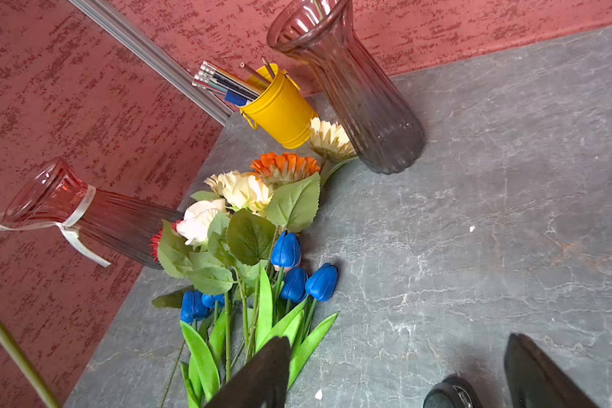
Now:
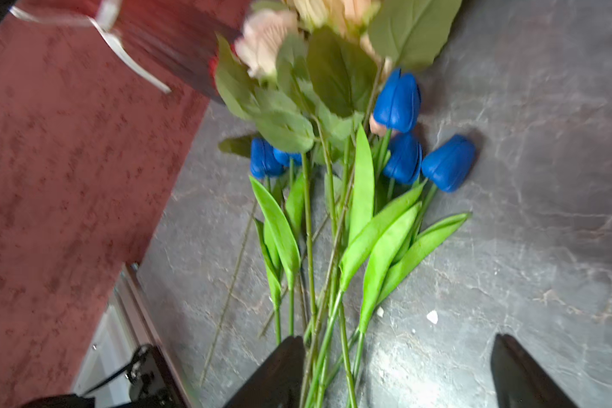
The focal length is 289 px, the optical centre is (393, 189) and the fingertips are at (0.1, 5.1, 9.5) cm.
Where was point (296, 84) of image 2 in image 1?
[221, 246]
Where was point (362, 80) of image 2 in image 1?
[265, 238]
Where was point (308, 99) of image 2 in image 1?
[229, 255]
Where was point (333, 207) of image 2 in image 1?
[247, 331]
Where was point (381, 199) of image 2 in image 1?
[279, 316]
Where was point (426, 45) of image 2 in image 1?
[305, 213]
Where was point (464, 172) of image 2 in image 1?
[331, 285]
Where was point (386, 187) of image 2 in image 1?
[284, 306]
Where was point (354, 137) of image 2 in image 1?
[259, 276]
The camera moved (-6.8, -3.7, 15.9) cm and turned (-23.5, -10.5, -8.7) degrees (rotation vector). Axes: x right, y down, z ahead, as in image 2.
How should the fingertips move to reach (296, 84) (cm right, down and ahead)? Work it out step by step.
Same point in image 1: (221, 246)
Lens distortion: small, but non-square pixels can throw off triangulation
Depth by eye: about 26.3 cm
Right of the camera: about -8.9 cm
Down from the camera: about -9.0 cm
From the fingertips = (right, down, depth) - fingertips = (-8.9, -9.0, 26.3) - (0.1, 5.1, 9.5) = (-9.0, -14.1, 16.8) cm
Is that point where the fingertips would close? no
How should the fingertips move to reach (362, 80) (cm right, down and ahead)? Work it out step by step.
Same point in image 1: (265, 238)
Lens distortion: small
With the camera's turn undone = (265, 238) rotated by (23.5, 10.5, 8.7) degrees = (325, 103)
Parallax in x = 325 - 362 = -37 px
Pixels from centre = 325 - 393 = -68 px
Depth = (focal length * move right - pixels from centre * move ahead) / parallax = (289 * (-6.8) - (-68) * 15.9) / (-37) = (-1965.2 - (-1081.2)) / (-37) = -884 / (-37) = 23.9 cm
Right of the camera: about -2.6 cm
Down from the camera: about -8.4 cm
From the fingertips = (right, down, depth) - fingertips = (-2.6, -8.4, 23.9) - (0.1, 5.1, 9.5) = (-2.7, -13.5, 14.4) cm
Is that point where the fingertips would close? no
